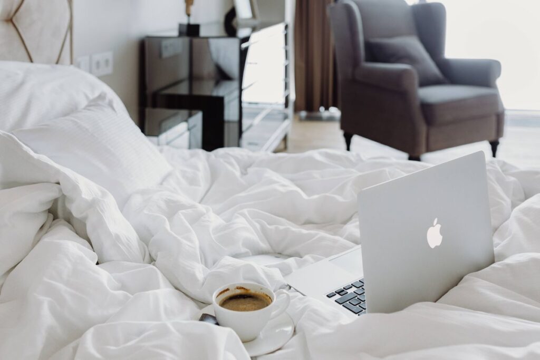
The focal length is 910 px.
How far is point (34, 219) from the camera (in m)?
1.58
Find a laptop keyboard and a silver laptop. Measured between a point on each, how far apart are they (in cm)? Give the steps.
Laptop keyboard: pixel (351, 297), depth ≈ 154.6 cm
Silver laptop: pixel (408, 241), depth ≈ 142.1 cm
Difference in the image plane ≈ 13.1 cm
Depth difference = 154.6 - 142.1 = 12.5 cm
Distance = √(difference in the image plane² + depth difference²) = √(13.1² + 12.5²) = 18.1 cm
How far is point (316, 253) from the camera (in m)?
1.74
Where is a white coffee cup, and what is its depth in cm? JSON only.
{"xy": [251, 317], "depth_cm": 137.8}
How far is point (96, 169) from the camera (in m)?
1.85
